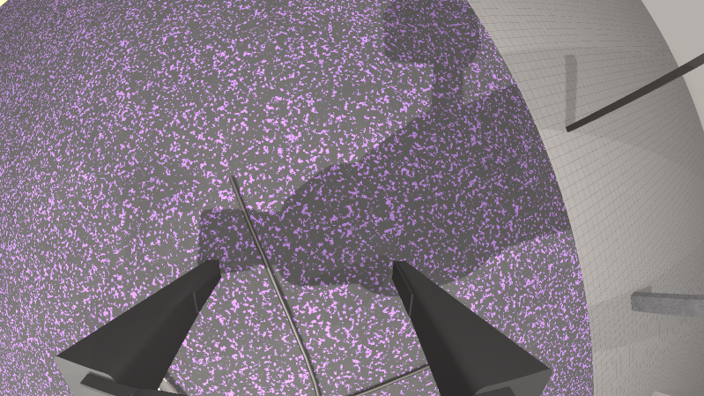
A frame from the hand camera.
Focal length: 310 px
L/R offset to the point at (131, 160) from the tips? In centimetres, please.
12.1 centimetres to the left.
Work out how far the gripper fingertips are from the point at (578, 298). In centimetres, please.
22.7 centimetres.
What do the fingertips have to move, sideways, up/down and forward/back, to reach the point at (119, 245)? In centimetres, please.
12.6 centimetres to the left; 0.9 centimetres up; 0.6 centimetres forward.
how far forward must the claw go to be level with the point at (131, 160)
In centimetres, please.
2.7 centimetres.
